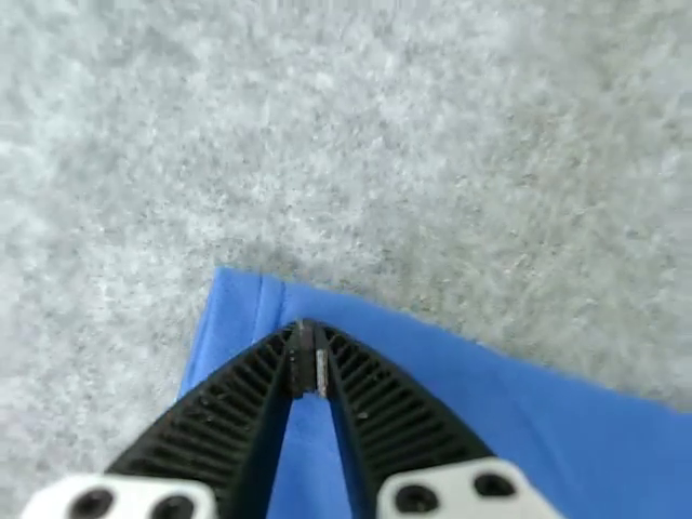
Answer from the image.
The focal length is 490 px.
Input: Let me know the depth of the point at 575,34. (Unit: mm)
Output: 152mm or so.
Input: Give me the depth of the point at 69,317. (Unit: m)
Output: 0.155m or so.
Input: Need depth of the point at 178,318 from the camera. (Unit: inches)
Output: Roughly 6.2in from the viewpoint.
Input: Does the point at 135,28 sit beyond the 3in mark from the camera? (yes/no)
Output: Yes
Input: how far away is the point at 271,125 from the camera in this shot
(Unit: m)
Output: Somewhere near 0.152m.
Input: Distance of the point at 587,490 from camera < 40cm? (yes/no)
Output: Yes
